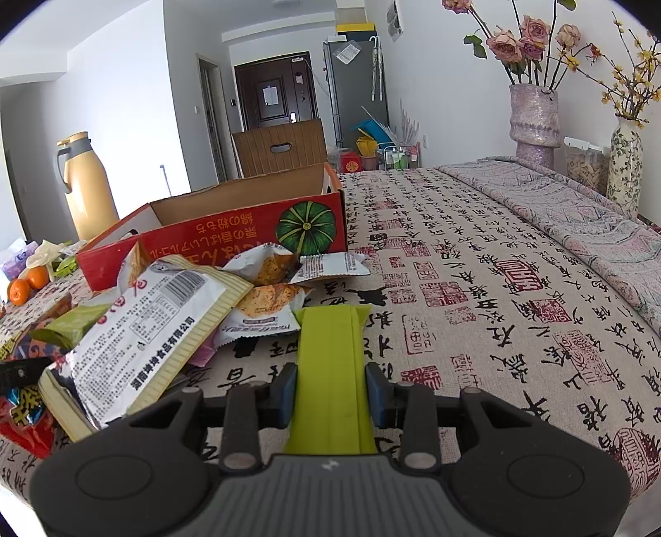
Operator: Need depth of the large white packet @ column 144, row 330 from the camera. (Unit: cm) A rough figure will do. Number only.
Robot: 17
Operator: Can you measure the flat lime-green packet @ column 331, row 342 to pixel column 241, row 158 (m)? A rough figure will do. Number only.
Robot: 1.21
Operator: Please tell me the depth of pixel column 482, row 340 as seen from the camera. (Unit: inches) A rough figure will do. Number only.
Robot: 7
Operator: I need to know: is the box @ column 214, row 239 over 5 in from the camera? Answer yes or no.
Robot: yes
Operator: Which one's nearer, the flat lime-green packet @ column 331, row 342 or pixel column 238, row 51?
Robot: flat lime-green packet @ column 331, row 342
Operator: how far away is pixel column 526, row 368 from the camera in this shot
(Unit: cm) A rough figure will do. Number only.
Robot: 15
